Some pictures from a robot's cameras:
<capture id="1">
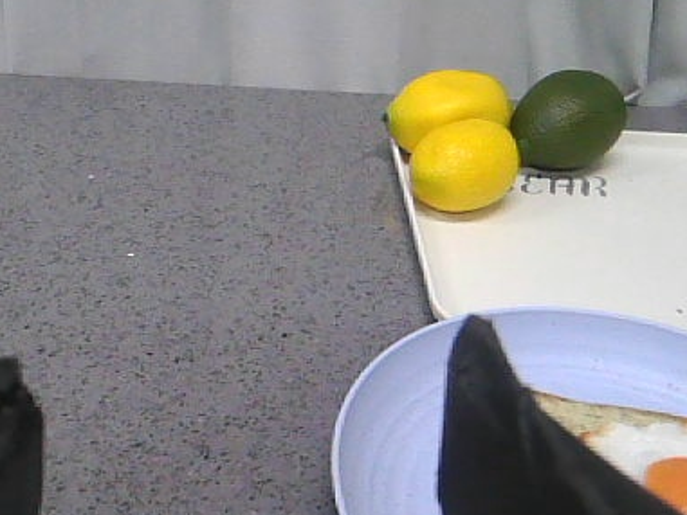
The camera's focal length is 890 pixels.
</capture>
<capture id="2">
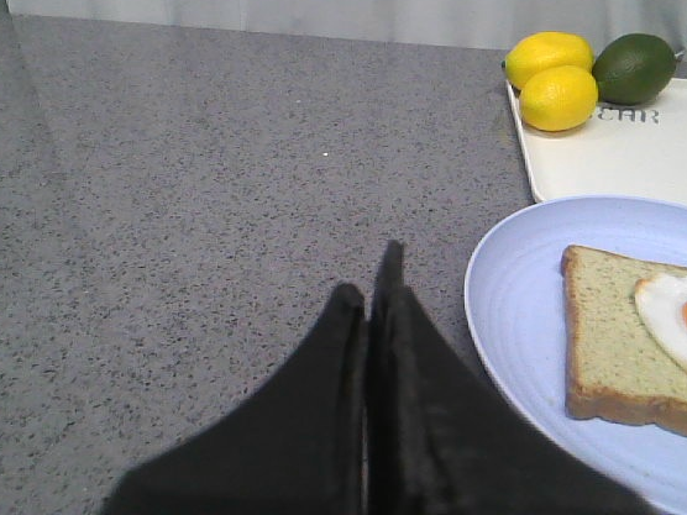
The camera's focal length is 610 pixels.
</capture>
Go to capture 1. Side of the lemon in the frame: right.
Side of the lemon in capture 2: right.
